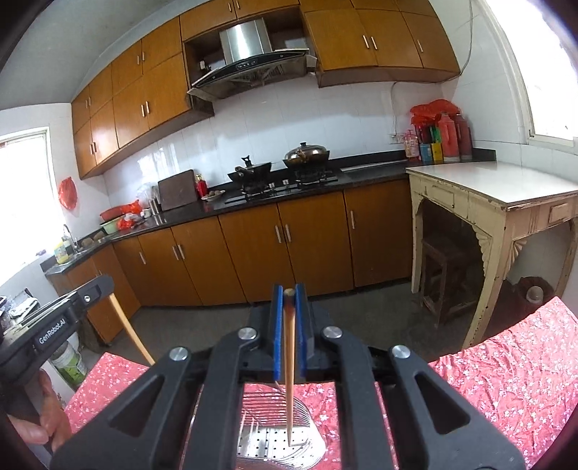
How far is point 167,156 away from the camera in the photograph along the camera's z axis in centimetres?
173.3

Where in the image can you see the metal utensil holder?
(278, 445)

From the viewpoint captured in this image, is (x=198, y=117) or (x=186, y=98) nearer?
(x=186, y=98)

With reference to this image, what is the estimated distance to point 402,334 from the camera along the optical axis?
3.177 feet

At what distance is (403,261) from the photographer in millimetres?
1302

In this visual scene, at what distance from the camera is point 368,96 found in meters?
1.416

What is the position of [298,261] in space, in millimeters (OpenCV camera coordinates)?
(60, 156, 1353)

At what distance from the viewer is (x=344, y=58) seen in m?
1.031

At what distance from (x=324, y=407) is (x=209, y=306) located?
1548 mm

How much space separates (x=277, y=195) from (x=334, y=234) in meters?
0.396

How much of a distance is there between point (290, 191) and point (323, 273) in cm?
54.7

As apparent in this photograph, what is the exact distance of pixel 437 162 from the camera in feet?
4.125

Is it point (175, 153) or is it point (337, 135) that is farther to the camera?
point (175, 153)

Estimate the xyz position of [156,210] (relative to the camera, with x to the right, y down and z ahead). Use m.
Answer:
(-1.253, -0.238, 1.832)

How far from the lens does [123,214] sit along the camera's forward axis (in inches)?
69.29

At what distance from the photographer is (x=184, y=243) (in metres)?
1.378

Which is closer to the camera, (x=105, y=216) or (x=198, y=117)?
(x=198, y=117)

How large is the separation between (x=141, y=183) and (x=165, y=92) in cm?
102.4
